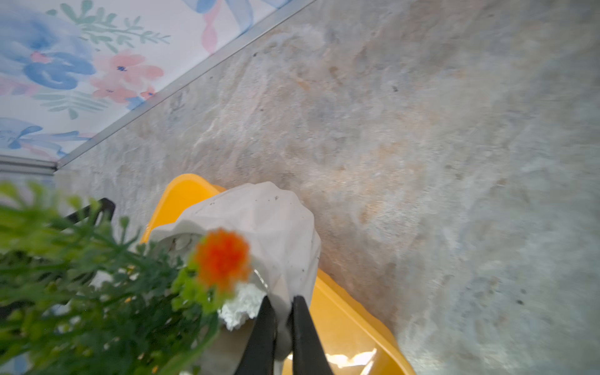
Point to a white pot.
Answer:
(269, 227)

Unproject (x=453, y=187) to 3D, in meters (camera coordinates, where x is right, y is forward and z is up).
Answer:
(0.175, 0.220, 0.000)

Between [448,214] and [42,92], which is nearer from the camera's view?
[448,214]

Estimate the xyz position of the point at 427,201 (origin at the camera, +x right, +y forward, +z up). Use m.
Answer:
(0.152, 0.228, -0.014)

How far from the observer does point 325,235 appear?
26.6cm

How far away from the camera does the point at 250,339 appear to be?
0.225ft

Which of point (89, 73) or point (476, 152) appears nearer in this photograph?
point (476, 152)

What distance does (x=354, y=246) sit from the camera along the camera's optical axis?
25.2 centimetres

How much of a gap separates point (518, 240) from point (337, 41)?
0.285 meters

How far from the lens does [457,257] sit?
0.704 feet

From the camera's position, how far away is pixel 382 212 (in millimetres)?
244

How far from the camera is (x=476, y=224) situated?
0.211 metres

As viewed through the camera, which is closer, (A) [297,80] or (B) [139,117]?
(A) [297,80]

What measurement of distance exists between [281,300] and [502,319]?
0.824ft

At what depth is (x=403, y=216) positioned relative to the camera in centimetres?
23.6

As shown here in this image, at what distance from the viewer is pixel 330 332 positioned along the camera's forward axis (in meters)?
0.251

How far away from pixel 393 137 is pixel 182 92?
1.190ft

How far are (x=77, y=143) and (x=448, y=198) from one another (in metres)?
0.682
